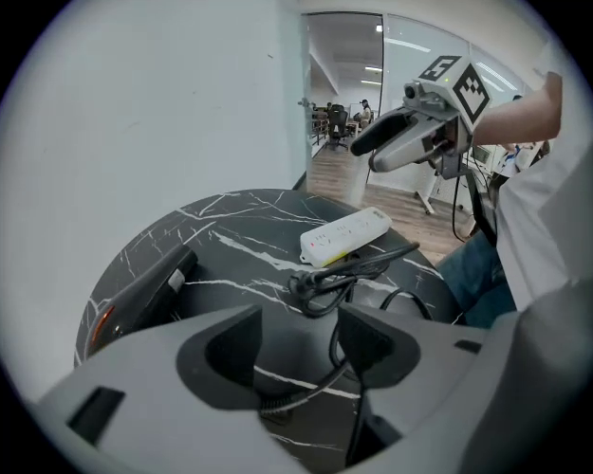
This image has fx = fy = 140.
[request] What's the distance to the table at (232, 212) from the camera position? Roughly is fine.
[reply] Approximately 34 cm
[request] Which is nearer to the camera, would you say: the point at (232, 226) or the point at (181, 271)?
[reply] The point at (181, 271)
[request] Measure how far the table at (232, 212) and the point at (203, 334) are from each other. Roughly is fine.
[reply] Approximately 33 cm
[request] Camera-to-point at (350, 347) range? Roughly is fine.
[reply] Approximately 7 cm
